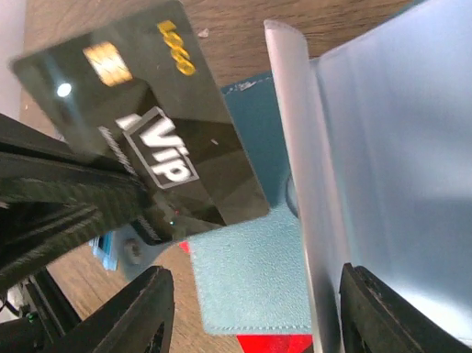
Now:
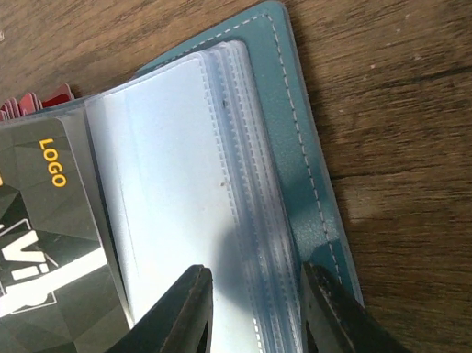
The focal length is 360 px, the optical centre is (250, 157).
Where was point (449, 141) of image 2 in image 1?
out of view
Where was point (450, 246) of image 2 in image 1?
out of view
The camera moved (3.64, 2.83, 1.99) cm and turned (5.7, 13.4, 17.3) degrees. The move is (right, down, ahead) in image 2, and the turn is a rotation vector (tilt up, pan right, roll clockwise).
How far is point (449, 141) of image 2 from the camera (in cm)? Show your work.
Same point in image 1: out of view, so can't triangulate
Estimated depth ≈ 7.8 cm
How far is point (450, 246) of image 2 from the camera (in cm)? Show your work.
Same point in image 1: out of view, so can't triangulate
Estimated depth ≈ 8.1 cm
